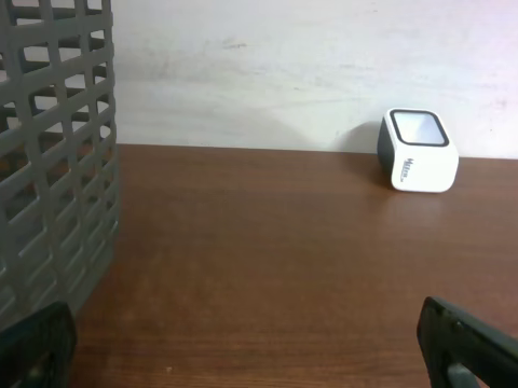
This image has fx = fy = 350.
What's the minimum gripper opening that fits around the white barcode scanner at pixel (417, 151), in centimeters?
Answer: Roughly 11.2 cm
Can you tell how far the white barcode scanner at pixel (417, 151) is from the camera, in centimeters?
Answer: Roughly 48.5 cm
